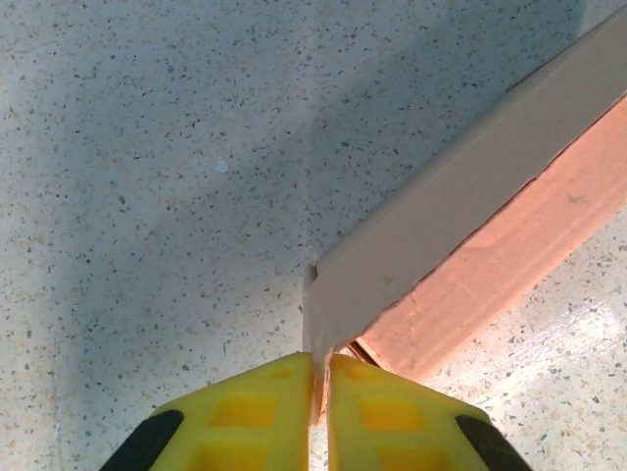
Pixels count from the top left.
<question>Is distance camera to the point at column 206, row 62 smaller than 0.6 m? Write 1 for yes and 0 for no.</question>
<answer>1</answer>
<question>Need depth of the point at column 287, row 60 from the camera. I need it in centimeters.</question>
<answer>22.8</answer>
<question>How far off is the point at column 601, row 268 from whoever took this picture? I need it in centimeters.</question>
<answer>20.3</answer>
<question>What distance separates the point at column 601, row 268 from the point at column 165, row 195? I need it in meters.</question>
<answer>0.247</answer>
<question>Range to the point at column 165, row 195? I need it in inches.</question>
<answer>8.9</answer>
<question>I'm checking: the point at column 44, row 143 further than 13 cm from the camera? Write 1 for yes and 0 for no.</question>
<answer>1</answer>
